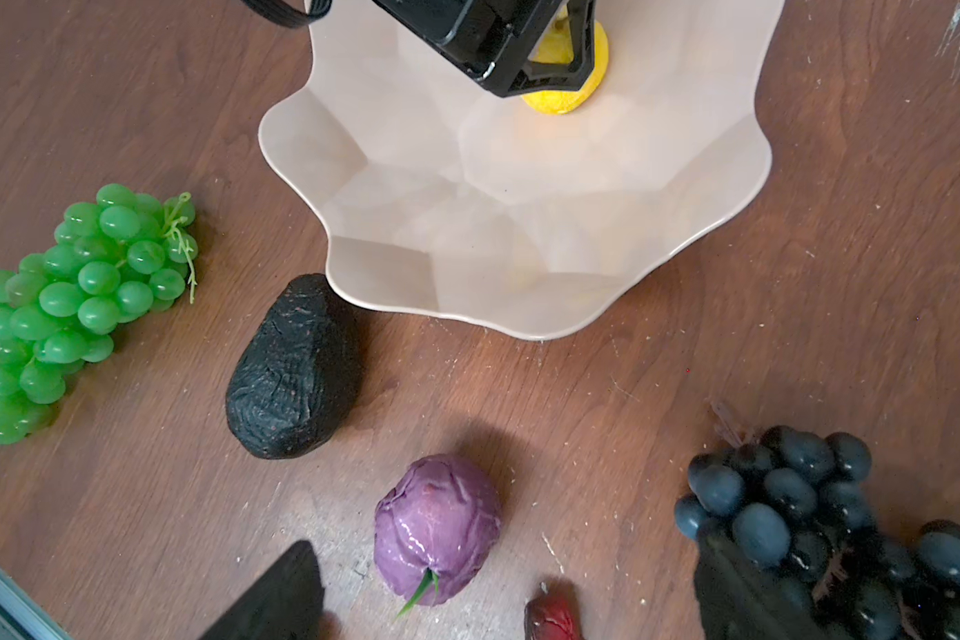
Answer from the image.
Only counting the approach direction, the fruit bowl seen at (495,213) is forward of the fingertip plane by 20cm.
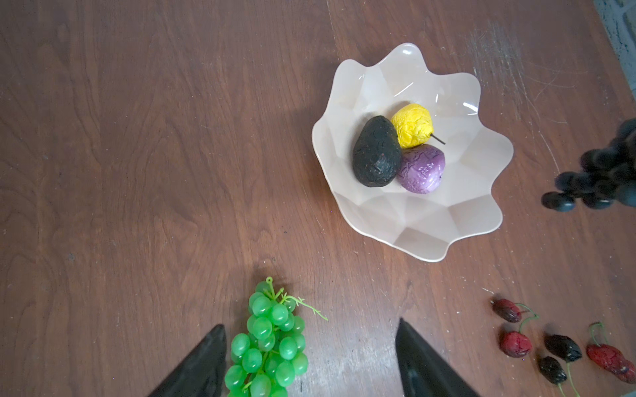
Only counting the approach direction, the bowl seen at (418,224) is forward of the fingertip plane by 18cm.
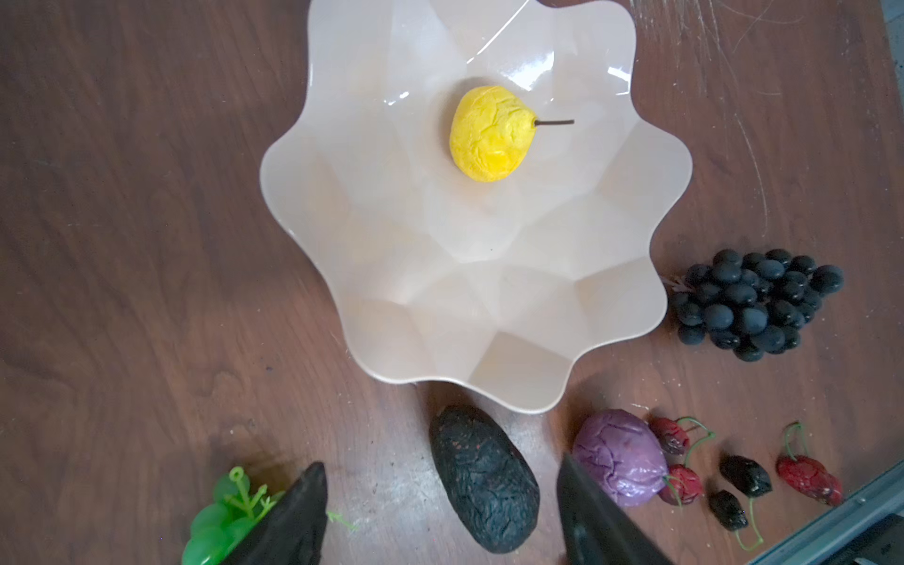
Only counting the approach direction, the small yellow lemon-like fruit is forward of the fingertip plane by 15cm.
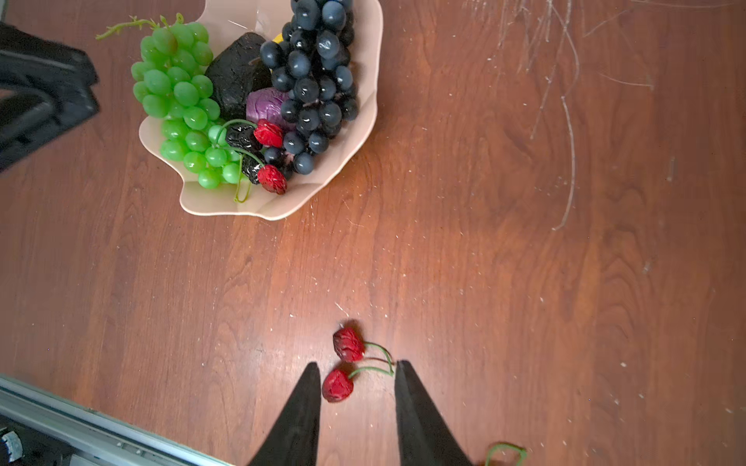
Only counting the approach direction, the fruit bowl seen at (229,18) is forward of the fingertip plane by 28cm.
